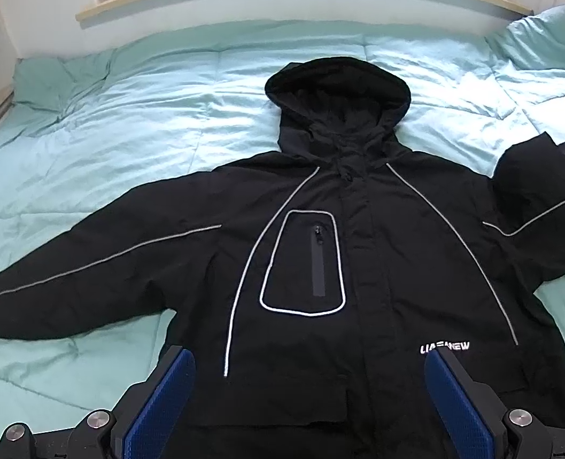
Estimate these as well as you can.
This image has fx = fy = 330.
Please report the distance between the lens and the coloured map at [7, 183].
Not in the image
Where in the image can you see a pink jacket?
Can't see any pink jacket
Point to the black hooded jacket, then give the depth in mm.
[351, 279], 426 millimeters
Along the viewing direction, how far away is the mint-green quilt at [106, 135]?
655 millimeters
